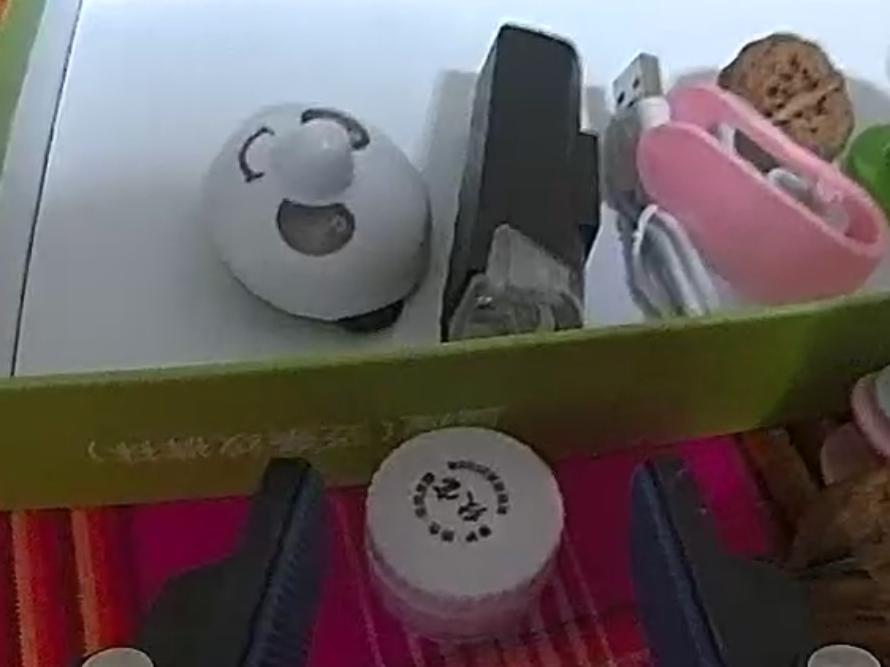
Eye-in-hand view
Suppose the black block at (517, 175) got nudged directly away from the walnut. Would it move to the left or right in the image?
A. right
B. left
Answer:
B.
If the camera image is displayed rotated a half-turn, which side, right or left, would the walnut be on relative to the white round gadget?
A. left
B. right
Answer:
A.
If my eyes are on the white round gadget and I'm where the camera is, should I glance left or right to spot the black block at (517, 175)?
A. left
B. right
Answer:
B.
